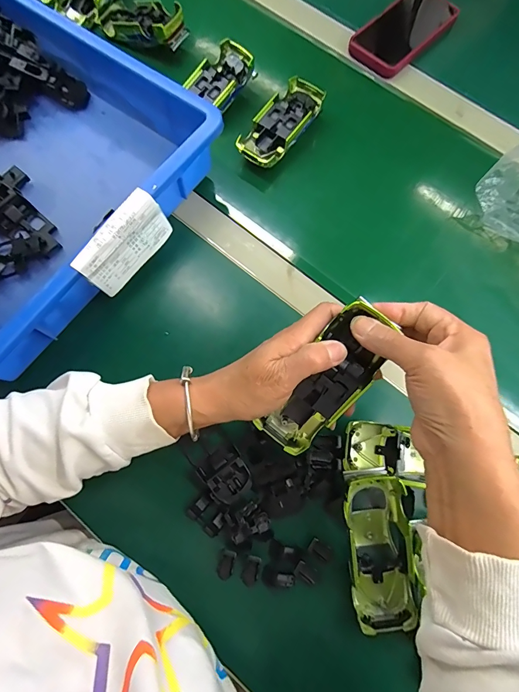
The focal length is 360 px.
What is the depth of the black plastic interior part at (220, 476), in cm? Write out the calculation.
Edge pixels: (210, 454), (238, 498)
Real size ≈ 5.0 cm
Size in pixels = √((238 − 210)² + (498 − 454)²) = 52 px
Depth = focal length × real size ÷ size in pixels = 360 × 5.0 ÷ 52 = 34.6 cm
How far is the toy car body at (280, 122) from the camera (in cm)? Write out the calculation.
Edge pixels: (313, 84), (249, 162)
Real size ≈ 12.9 cm
Size in pixels = √((313 − 249)² + (162 − 84)²) = 101 px
Depth = focal length × real size ÷ size in pixels = 360 × 12.9 ÷ 101 = 46.0 cm
